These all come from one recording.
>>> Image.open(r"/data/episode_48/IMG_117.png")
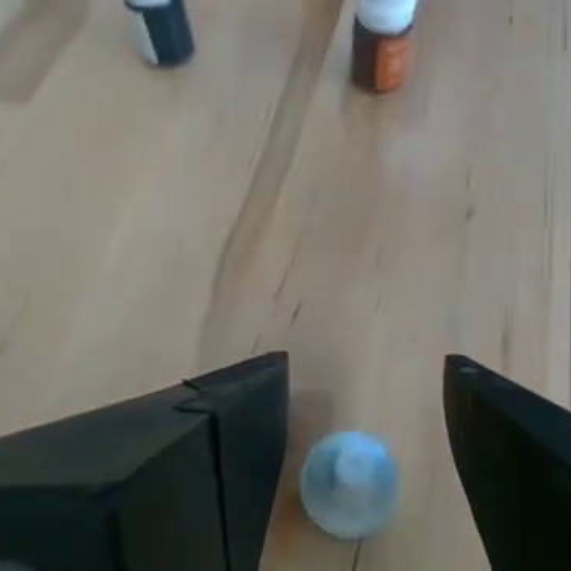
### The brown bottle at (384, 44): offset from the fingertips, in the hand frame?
To get to the brown bottle at (384, 44): 0.8cm right, 7.0cm up and 8.3cm forward.

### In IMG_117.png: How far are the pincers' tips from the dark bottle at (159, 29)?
13.8cm from the fingertips.

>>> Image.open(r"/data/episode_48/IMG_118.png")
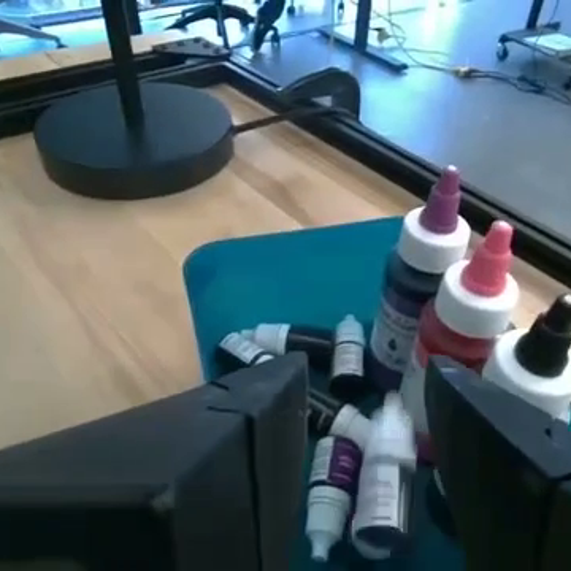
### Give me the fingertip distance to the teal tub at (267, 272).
About 15.7cm.

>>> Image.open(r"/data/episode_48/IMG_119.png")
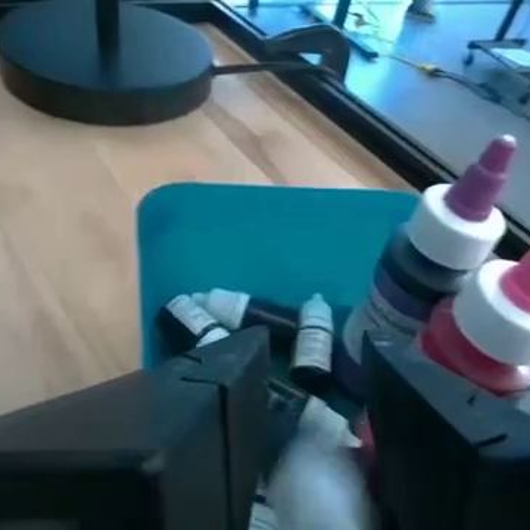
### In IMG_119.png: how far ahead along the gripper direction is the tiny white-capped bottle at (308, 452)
That'd be 3.6cm.

